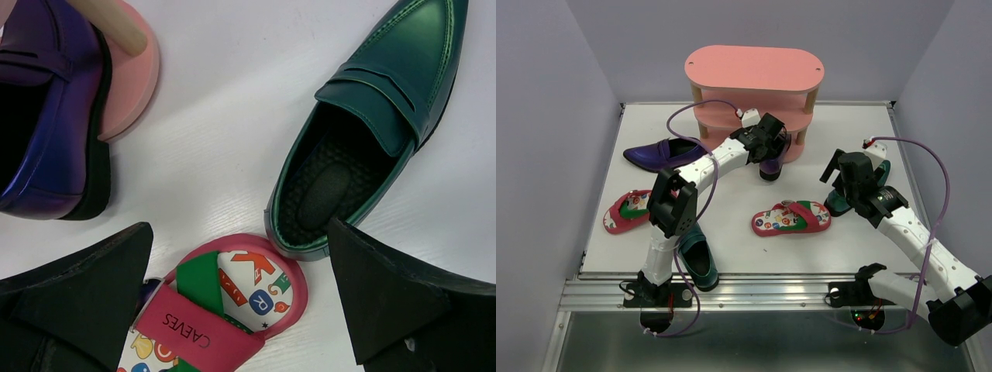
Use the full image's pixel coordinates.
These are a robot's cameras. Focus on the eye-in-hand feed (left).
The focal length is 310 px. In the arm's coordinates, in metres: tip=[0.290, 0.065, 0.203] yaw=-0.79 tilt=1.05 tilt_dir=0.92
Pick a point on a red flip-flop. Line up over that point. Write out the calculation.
Red flip-flop: pixel (224, 310)
Going straight down, the gripper lands at: (268, 230)
Offset right in the picture ≈ -0.056 m
Offset up in the picture ≈ -0.073 m
Picture right, in the arm's axes = (cos(yaw), sin(yaw)) = (cos(-0.79), sin(-0.79)) = (0.704, -0.710)
Picture up, in the arm's axes = (-sin(yaw), cos(yaw)) = (0.710, 0.704)
Move = offset right * picture right + offset up * picture up = -0.056 * (0.704, -0.710) + (-0.073) * (0.710, 0.704) = (-0.091, -0.012) m
Goal = tip + move = (0.290, 0.065) + (-0.091, -0.012) = (0.199, 0.053) m
Distance to move = sqrt((-0.091)^2 + (-0.012)^2) = 0.092 m
Already lined up (within 0.02 m)? 0.092 >= 0.02, so no
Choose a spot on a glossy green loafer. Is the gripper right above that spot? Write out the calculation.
Glossy green loafer: pixel (379, 108)
Going straight down, the gripper lands at: (268, 230)
Offset right in the picture ≈ 0.084 m
Offset up in the picture ≈ 0.089 m
Picture right, in the arm's axes = (cos(yaw), sin(yaw)) = (cos(-0.79), sin(-0.79)) = (0.704, -0.710)
Picture up, in the arm's axes = (-sin(yaw), cos(yaw)) = (0.710, 0.704)
Move = offset right * picture right + offset up * picture up = 0.084 * (0.704, -0.710) + 0.089 * (0.710, 0.704) = (0.122, 0.003) m
Goal = tip + move = (0.290, 0.065) + (0.122, 0.003) = (0.412, 0.068) m
Distance to move = sqrt(0.122^2 + 0.003^2) = 0.122 m
Lined up (within 0.02 m)? 0.122 >= 0.02, so no
